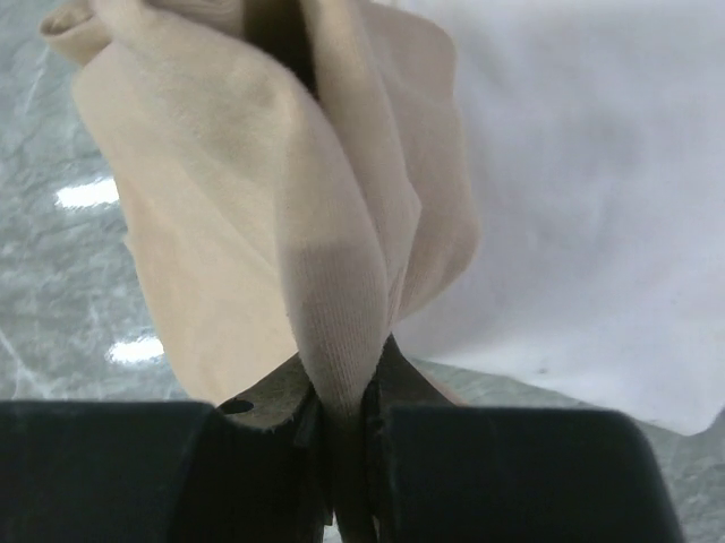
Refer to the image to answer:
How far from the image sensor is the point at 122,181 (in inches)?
7.96

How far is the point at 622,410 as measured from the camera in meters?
0.251

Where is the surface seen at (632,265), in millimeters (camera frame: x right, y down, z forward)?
(136, -2, 231)

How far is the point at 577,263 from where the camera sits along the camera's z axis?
0.753 ft

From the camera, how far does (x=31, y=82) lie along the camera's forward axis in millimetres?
232

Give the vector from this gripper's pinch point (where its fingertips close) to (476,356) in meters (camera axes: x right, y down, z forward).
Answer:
(0.064, 0.031, 0.102)

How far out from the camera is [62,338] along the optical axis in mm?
277

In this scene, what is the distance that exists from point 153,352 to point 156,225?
113mm

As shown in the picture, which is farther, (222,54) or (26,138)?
(26,138)

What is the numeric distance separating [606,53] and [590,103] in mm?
22

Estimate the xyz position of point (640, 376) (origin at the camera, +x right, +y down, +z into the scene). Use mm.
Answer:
(150, 60, 246)

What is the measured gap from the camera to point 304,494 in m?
0.062

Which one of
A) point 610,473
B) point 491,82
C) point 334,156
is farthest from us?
point 491,82

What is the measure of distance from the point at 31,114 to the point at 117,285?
0.335ft

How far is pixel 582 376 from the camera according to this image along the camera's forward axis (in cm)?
24.6

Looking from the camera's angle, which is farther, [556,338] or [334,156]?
[556,338]

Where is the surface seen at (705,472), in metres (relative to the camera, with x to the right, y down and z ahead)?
(0.229, 0.140, 0.303)

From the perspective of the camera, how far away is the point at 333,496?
0.286 feet

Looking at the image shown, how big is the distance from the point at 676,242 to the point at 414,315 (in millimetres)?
142

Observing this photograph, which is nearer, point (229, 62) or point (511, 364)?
point (229, 62)

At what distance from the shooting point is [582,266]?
0.754 ft

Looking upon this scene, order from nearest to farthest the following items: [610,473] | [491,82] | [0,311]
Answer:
1. [610,473]
2. [491,82]
3. [0,311]

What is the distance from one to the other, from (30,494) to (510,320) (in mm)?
230

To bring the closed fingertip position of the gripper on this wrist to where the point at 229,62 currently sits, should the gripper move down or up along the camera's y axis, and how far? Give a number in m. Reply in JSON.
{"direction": "up", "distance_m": 0.059}

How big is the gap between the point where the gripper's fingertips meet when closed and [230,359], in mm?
87

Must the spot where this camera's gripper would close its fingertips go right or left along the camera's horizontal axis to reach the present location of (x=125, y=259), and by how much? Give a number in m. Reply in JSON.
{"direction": "left", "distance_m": 0.140}

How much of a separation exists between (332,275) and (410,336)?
0.565 ft
